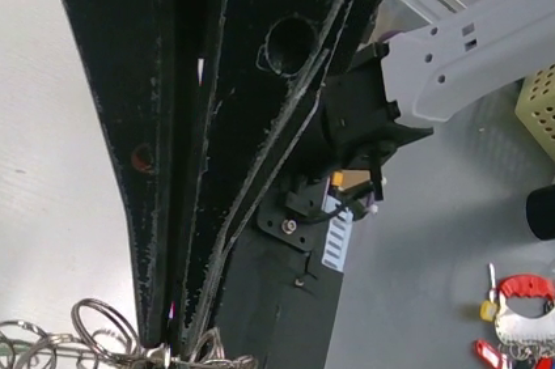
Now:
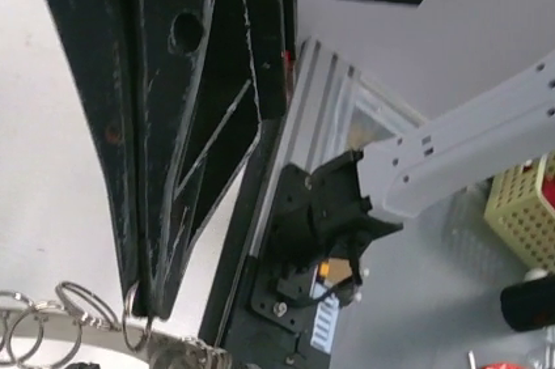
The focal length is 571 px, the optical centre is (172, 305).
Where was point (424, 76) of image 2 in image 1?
out of view
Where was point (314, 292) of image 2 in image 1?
[327, 205]
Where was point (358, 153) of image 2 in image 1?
[382, 47]
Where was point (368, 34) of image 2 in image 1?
out of view
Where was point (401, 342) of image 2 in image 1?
[418, 256]
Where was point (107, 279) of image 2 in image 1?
[93, 198]
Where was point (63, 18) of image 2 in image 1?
moved
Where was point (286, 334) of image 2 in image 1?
[295, 253]
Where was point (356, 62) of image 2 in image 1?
out of view
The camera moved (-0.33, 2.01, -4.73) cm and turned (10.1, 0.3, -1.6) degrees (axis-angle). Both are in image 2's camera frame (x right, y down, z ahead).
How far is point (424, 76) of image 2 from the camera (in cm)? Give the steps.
Match in image 1: out of view, so can't triangulate
Depth by eye ≈ 74.9 cm
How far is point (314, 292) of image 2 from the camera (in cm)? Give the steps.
Match in image 1: (327, 205)
Lens distortion: small
Corrected for the turn = (327, 205) rotated by (-10.1, -0.3, 1.6) degrees = (323, 311)
Shift in y = 311 − 292 = 19 px
Pixels from centre = 311 − 305 = 6 px
Depth = (focal length × move down − pixels from centre × move ahead) ÷ shift = (571 × 2.01 − 6 × (-4.73)) ÷ 19 = (1147.71 − (-28.38)) ÷ 19 = 1176.09 ÷ 19 = 61.9 cm
